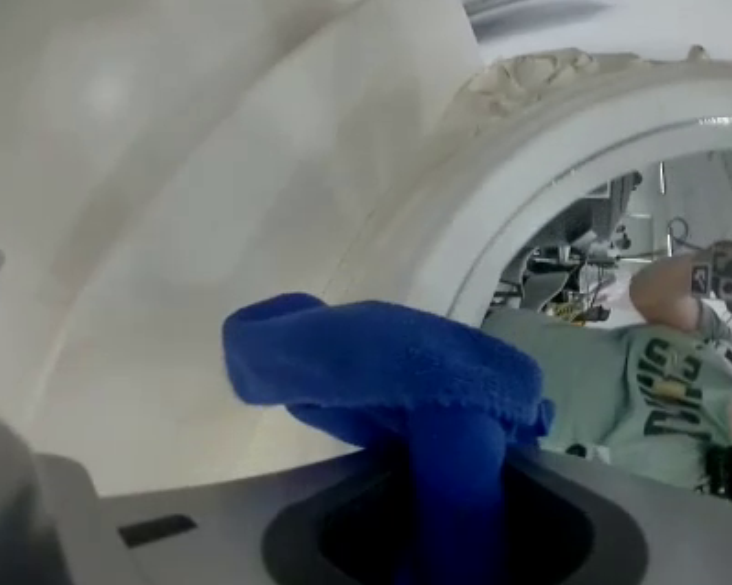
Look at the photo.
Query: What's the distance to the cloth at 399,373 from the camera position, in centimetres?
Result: It's about 8.2 cm away.
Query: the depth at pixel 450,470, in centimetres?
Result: Depth: 6.9 cm.
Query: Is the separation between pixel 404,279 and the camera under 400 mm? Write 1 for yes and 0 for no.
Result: 1
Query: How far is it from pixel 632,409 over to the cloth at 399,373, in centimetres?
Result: About 52.4 cm, straight-line.
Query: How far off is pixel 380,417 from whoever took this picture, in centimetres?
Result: About 8.5 cm.
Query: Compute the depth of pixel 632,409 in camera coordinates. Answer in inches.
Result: 12.1 in from the camera.
